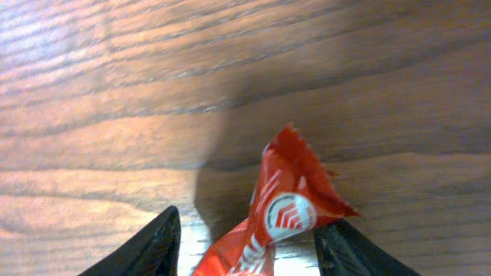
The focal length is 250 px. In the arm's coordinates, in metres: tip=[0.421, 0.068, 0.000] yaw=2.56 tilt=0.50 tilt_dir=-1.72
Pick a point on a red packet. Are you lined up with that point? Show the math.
Red packet: at (297, 204)
Where the gripper would land: (242, 228)
Offset right in the picture ≈ 0.020 m
Offset up in the picture ≈ 0.015 m
Picture right, in the arm's axes = (cos(yaw), sin(yaw)) = (cos(2.56), sin(2.56)) = (-0.836, 0.549)
Picture up, in the arm's axes = (-sin(yaw), cos(yaw)) = (-0.549, -0.836)
Move = offset right × picture right + offset up × picture up = 0.020 × (-0.836, 0.549) + 0.015 × (-0.549, -0.836) = (-0.025, -0.002) m
New position = tip + move = (0.421, 0.068) + (-0.025, -0.002) = (0.396, 0.066) m
Length of the move = √((-0.025)² + (-0.002)²) = 0.025 m
Lined up (within 0.02 m)? 0.025 ≥ 0.02, so no
